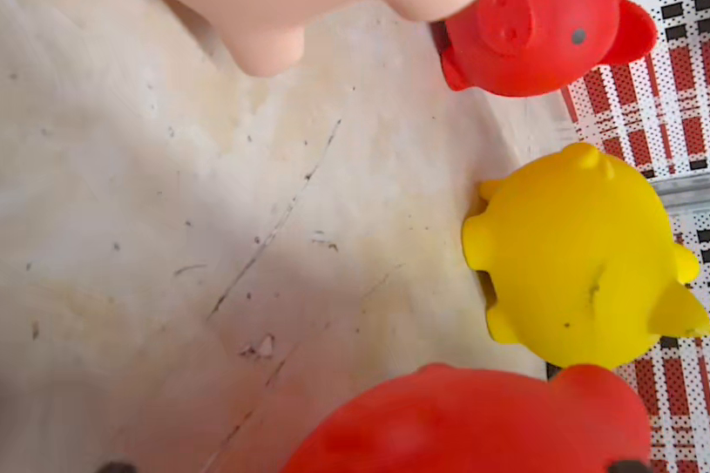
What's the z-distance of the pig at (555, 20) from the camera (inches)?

11.5

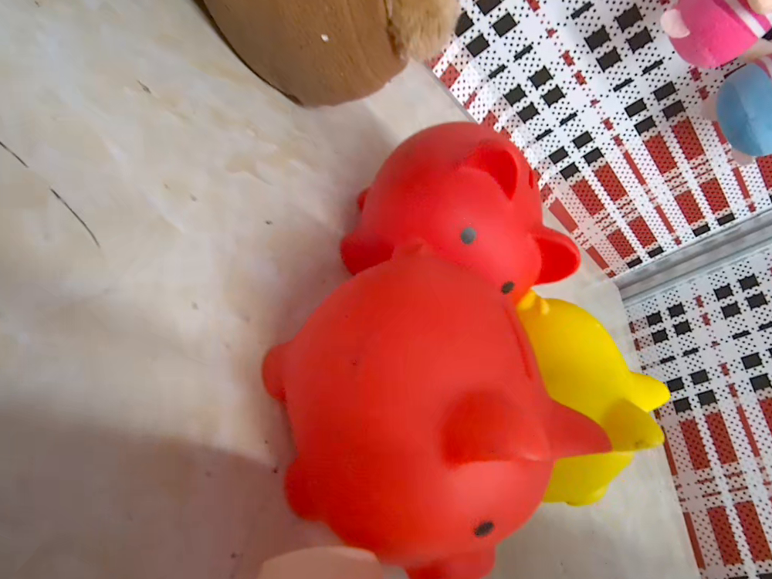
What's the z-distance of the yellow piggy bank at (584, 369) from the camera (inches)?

11.7

